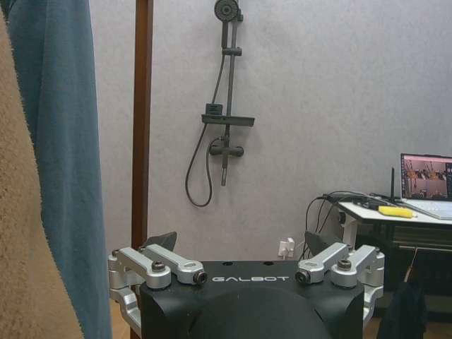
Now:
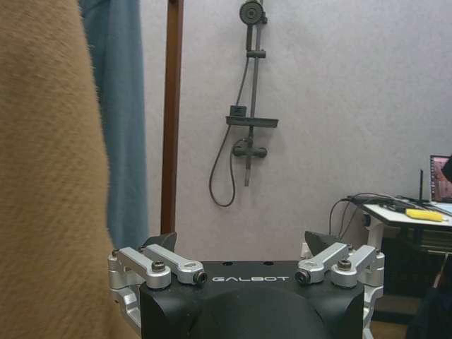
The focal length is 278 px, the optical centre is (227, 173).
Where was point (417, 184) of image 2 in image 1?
[388, 182]
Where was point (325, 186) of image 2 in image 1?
[301, 185]
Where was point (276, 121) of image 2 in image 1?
[252, 119]
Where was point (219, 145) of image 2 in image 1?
[196, 144]
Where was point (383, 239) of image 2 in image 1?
[357, 235]
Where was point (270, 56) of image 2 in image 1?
[246, 54]
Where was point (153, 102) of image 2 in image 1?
[126, 99]
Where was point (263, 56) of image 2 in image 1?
[239, 53]
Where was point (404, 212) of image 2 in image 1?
[377, 209]
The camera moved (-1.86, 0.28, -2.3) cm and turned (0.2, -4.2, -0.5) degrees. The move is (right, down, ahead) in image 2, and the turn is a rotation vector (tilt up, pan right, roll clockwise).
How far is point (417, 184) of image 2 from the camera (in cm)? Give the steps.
Same point in image 1: (388, 182)
Lens distortion: small
Without the rotation = (388, 182) rotated by (-0.2, 4.2, 0.5) degrees = (416, 185)
Shift in x = 416 − 417 = -1 px, too small to triangulate
Estimated depth ≈ 153.0 cm
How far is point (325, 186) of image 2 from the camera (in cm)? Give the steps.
Same point in image 1: (301, 185)
Lens distortion: small
Without the rotation = (301, 185) rotated by (-0.2, 4.2, 0.5) degrees = (323, 187)
Shift in x = 323 − 325 = -2 px, too small to triangulate
Estimated depth ≈ 157.6 cm
